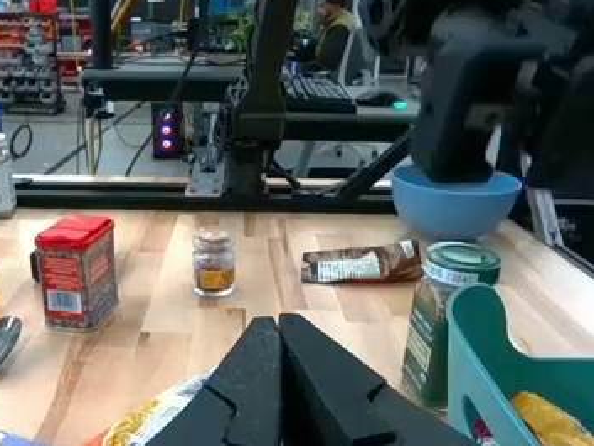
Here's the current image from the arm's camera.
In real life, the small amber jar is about 6.5 cm long.
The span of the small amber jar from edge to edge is 3.9 cm.
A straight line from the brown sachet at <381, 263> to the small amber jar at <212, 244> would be 17.7 cm long.
